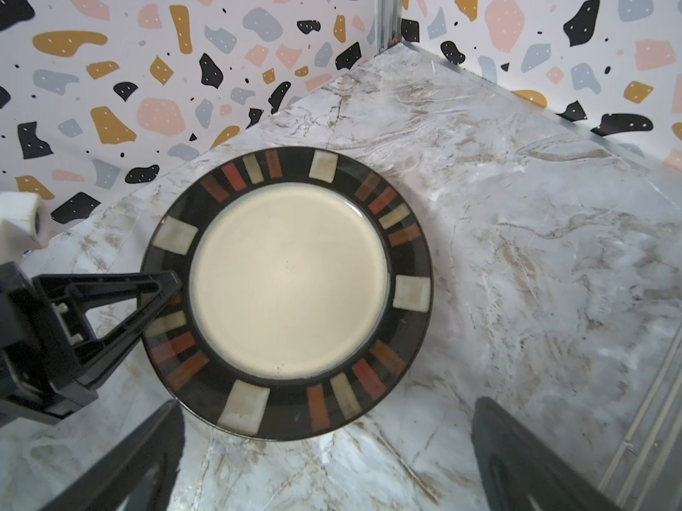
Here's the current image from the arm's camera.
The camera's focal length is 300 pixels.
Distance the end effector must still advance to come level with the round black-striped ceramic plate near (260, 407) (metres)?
Roughly 0.065 metres ahead of the tips.
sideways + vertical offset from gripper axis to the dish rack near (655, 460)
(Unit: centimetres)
Shift 21.5 centimetres right and 11.8 centimetres down.
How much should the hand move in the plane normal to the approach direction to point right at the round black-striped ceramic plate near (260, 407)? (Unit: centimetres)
You'd move 4.5 centimetres left and 8.5 centimetres down.
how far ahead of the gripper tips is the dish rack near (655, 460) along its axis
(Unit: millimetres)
Something like 54 millimetres.
